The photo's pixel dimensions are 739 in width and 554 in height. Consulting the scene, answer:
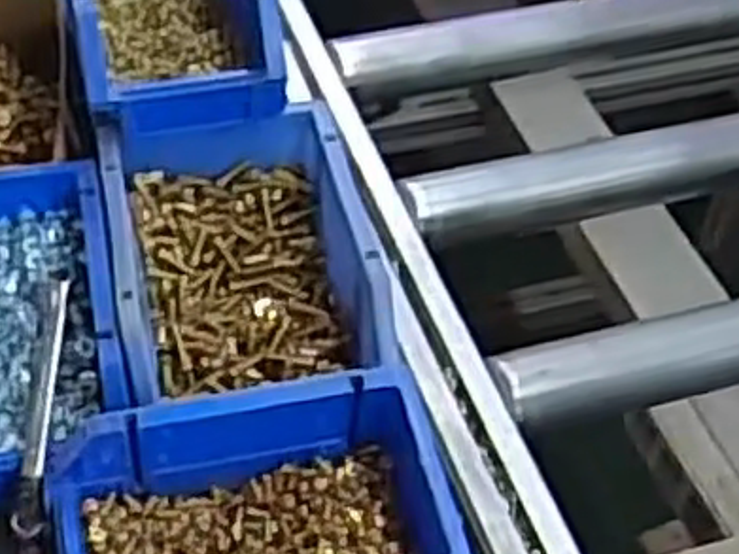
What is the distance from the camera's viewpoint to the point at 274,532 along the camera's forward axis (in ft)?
1.730

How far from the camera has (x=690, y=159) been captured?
32.04 inches

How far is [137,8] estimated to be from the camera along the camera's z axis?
0.678 m

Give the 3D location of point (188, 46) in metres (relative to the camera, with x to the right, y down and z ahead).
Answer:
(-0.099, -0.124, 0.661)

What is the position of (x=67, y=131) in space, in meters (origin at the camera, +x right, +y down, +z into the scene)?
(-0.162, -0.077, 0.644)

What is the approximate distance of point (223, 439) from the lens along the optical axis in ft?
1.813

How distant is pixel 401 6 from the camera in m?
1.411

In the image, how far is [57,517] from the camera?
0.500m

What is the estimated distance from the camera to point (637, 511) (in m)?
1.288

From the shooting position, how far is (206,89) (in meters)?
0.614

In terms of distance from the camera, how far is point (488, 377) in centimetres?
65.4
